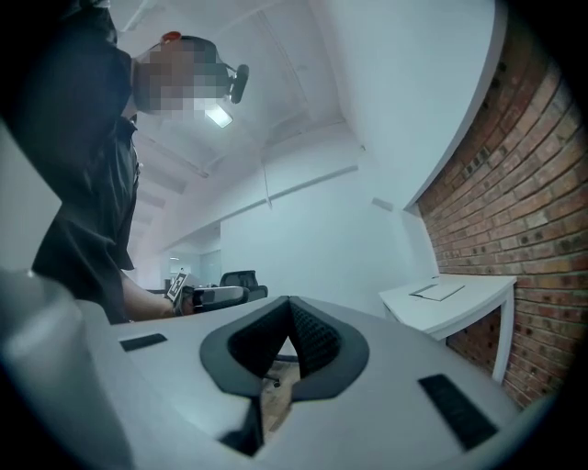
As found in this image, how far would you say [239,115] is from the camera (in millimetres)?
1657

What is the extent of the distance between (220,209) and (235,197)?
362mm

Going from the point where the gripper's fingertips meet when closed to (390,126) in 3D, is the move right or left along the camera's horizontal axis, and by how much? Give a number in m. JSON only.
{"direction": "right", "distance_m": 0.767}

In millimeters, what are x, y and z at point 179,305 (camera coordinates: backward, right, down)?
(-193, -202, 132)

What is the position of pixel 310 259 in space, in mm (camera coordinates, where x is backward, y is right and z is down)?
(-1474, 213, 293)

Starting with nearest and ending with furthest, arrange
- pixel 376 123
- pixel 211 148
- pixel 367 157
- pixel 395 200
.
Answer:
1. pixel 376 123
2. pixel 395 200
3. pixel 367 157
4. pixel 211 148

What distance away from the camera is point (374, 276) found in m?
1.164

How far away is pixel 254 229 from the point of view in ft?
6.187

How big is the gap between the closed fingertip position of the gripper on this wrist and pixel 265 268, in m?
1.645

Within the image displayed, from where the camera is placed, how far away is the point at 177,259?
3.013 m

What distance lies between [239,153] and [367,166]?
7.544ft

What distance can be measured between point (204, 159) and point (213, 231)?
4.925 ft

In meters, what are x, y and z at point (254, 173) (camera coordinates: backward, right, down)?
(-2.101, -0.587, -0.944)

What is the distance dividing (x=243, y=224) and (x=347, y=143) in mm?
1858

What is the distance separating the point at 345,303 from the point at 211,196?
2780 mm

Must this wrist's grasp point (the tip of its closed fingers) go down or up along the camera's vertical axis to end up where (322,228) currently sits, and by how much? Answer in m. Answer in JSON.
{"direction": "up", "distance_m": 0.100}

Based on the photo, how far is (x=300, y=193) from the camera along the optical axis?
5.630 feet

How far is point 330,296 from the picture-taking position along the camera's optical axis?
129.7 centimetres

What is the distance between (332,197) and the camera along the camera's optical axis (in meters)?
1.538

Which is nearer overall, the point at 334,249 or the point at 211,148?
the point at 334,249

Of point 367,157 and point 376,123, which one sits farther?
point 367,157

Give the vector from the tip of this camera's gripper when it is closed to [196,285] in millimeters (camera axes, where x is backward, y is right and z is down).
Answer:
(-131, -185, 55)

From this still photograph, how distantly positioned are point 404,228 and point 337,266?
2.455 ft

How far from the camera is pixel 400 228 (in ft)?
3.742

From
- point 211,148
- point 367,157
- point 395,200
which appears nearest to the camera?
point 395,200

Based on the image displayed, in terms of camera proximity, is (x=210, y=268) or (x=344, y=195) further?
(x=210, y=268)

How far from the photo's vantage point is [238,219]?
6.747 ft
